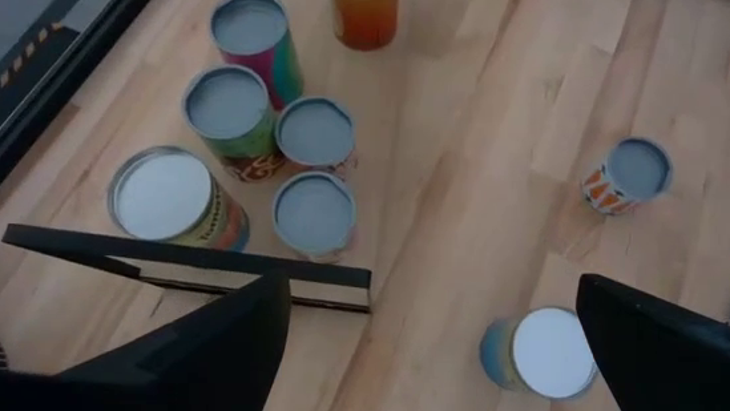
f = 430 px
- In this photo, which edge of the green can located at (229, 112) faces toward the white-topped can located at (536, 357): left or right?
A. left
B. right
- B
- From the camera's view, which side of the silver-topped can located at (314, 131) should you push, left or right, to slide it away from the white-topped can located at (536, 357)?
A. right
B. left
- A
